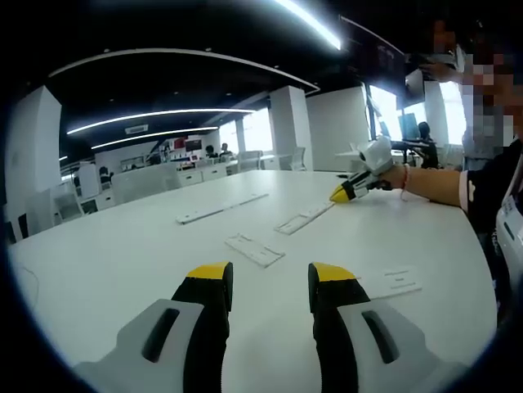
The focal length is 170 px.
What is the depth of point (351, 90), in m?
3.634
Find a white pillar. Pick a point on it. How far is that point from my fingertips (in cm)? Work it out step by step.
Where the fingertips would meet: pixel (264, 258), depth ~ 12.4 cm
White pillar: pixel (289, 115), depth ~ 374.4 cm
Ahead = object depth - fingertip depth = 374.4 - 12.4 = 362.0 cm
Right of the fingertips ~ 51.6 cm
Down from the fingertips ~ -184.1 cm
Total distance = sqrt(ahead**2 + right**2 + down**2) = sqrt(362.0**2 + 51.6**2 + (-184.1)**2) = 409.4 cm
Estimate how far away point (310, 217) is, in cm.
35.6
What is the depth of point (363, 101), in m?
3.527
